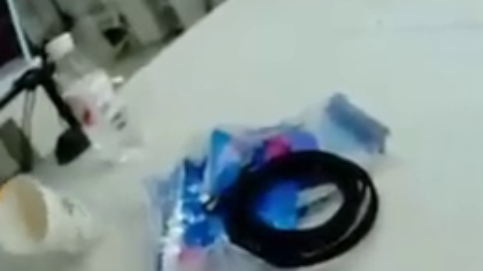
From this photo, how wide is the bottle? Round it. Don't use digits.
Two inches
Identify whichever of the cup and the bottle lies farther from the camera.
The bottle
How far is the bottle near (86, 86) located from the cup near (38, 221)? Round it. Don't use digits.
Seven inches
